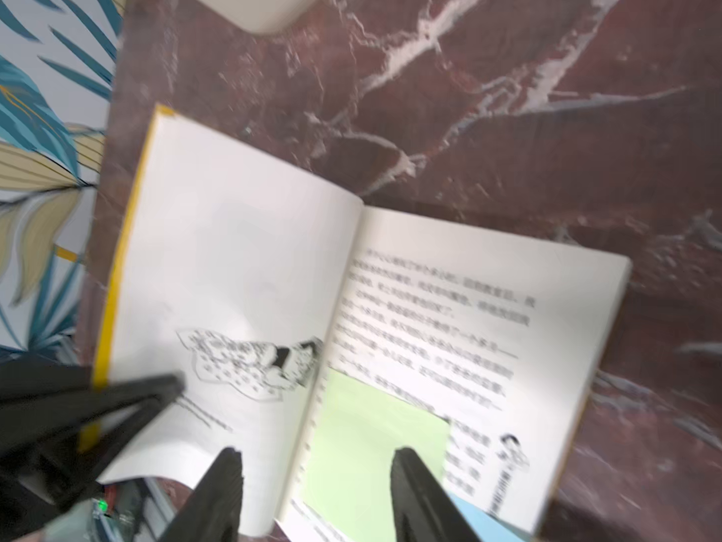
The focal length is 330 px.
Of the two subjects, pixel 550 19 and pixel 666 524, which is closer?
pixel 666 524

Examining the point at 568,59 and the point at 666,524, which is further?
the point at 568,59

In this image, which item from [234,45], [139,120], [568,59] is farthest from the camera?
[139,120]

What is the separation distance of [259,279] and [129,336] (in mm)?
71

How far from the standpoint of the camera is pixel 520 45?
0.591 ft

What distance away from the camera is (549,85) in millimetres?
172

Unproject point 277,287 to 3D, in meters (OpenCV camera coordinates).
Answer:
(-0.043, 0.008, 0.164)

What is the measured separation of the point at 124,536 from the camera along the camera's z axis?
13.88 inches

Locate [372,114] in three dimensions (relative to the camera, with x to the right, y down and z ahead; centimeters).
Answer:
(0.6, -9.6, 22.4)

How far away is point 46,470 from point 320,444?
0.142 metres

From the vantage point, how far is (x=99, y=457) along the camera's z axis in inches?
6.23

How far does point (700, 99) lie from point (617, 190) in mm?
37

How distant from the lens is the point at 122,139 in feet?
1.505

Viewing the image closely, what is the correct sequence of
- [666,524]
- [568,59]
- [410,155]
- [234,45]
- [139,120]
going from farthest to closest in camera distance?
[139,120] > [234,45] > [410,155] > [568,59] > [666,524]

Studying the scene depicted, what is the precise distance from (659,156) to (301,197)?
0.146 metres

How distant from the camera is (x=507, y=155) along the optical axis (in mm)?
180

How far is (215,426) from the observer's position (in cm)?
17.9

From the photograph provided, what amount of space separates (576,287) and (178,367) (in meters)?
0.190

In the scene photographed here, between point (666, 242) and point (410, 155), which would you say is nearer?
point (666, 242)

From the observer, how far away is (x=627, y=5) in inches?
6.28

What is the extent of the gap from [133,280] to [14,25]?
0.603 metres

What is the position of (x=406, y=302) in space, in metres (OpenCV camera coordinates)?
(0.023, 0.016, 0.186)

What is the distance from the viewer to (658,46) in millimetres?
154
